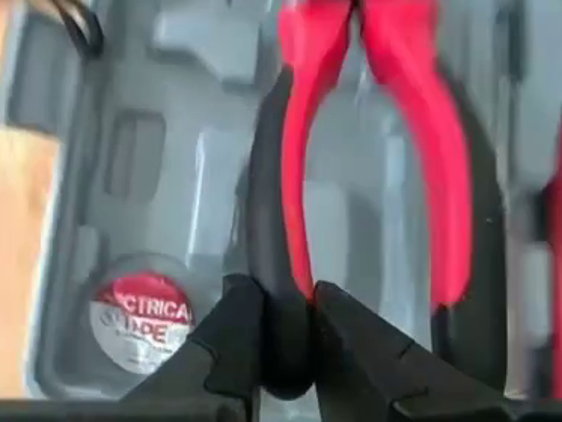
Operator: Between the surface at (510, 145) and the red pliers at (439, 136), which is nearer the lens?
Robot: the red pliers at (439, 136)
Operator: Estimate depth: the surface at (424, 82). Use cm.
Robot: 12.6 cm
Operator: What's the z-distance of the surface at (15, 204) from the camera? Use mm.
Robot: 175 mm
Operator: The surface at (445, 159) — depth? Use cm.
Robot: 11.6 cm
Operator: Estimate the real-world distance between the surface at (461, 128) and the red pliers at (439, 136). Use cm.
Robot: 0.6 cm
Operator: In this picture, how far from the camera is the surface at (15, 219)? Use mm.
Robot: 174 mm
